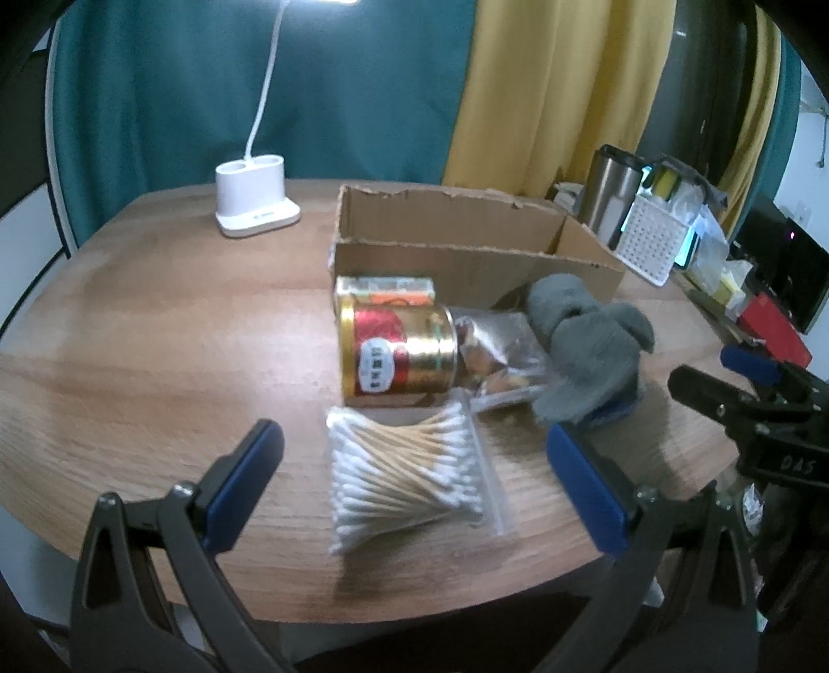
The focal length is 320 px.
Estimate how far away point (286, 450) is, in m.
0.158
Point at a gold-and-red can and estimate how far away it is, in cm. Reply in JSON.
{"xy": [392, 349], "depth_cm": 16.2}
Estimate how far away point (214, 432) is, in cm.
15.5
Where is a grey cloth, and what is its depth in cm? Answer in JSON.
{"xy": [594, 342], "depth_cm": 16.1}
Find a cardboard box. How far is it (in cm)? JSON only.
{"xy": [467, 253], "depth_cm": 21.4}
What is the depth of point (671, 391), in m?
0.125
